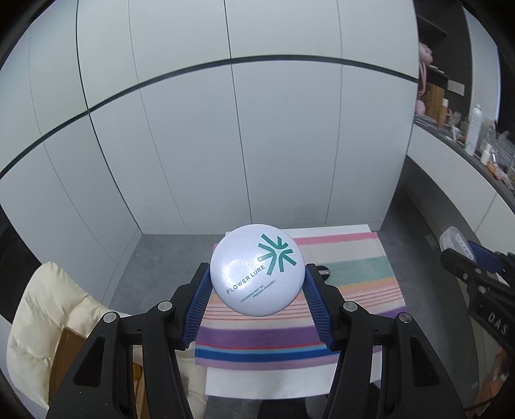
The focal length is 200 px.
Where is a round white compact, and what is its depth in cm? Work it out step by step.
Pixel: (257, 269)
Endpoints: (210, 270), (305, 270)
Size in pixels = 305 - 210 = 95 px
Physical size ≈ 5.6 cm
Depth = focal length · physical size / size in pixels = 200 · 5.6 / 95 = 11.8 cm
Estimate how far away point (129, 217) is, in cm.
124.3
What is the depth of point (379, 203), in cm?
106.2
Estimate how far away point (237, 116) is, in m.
0.801
